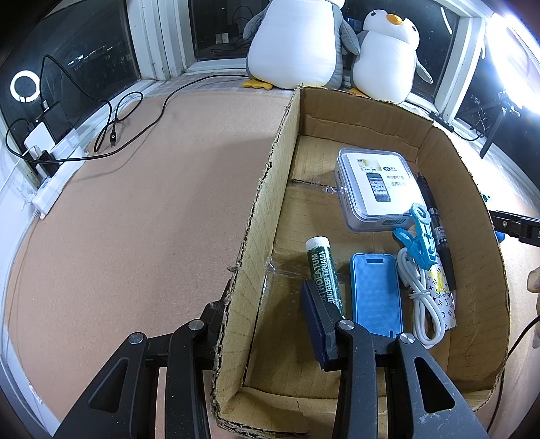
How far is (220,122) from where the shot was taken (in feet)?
0.803

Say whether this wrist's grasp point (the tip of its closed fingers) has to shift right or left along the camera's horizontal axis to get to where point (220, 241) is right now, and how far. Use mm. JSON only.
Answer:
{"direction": "left", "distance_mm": 38}

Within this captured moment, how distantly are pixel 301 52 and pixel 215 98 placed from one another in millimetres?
165

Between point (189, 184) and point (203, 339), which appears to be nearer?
point (203, 339)

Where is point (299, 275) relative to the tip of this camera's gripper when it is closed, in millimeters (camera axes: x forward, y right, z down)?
(7, 19, -4)

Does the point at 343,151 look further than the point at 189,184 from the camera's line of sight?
No

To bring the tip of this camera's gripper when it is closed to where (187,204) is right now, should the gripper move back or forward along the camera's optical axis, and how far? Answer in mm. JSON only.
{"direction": "forward", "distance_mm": 42}

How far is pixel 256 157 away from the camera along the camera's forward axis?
0.672ft

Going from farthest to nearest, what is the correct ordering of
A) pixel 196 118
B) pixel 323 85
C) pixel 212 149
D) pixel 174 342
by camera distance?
pixel 323 85 → pixel 196 118 → pixel 212 149 → pixel 174 342

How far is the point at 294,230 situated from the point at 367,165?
83 mm

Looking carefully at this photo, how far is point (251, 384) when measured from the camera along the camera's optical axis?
9.9 centimetres

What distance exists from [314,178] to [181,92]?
0.347 metres

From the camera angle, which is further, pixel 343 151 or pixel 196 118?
pixel 196 118

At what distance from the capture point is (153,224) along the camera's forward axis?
16.2cm

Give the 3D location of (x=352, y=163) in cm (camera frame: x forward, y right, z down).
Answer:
(15.6, 6.8, -5.5)

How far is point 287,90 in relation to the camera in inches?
12.24

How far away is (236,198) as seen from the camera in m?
0.176

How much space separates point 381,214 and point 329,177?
67 mm

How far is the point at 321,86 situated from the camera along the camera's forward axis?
0.302 m

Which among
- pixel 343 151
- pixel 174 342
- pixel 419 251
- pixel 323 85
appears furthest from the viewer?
pixel 323 85

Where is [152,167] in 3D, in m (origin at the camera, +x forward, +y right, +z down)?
(0.201, -0.136, -0.071)

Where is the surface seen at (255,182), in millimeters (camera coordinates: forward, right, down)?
(186, -14, -43)

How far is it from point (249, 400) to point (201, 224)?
0.436 feet

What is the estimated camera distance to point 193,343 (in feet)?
0.219

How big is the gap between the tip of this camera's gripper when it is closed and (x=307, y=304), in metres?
0.033

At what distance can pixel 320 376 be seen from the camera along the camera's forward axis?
102mm

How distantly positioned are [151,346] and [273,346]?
7.3cm
